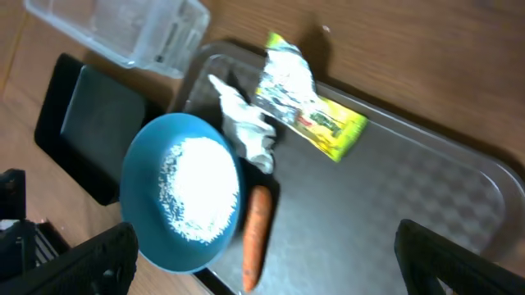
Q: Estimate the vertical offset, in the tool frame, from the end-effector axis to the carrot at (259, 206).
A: 120 millimeters down
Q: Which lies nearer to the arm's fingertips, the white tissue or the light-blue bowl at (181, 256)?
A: the white tissue
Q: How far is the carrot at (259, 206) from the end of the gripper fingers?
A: 216 millimeters
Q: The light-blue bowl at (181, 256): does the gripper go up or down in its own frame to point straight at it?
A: down
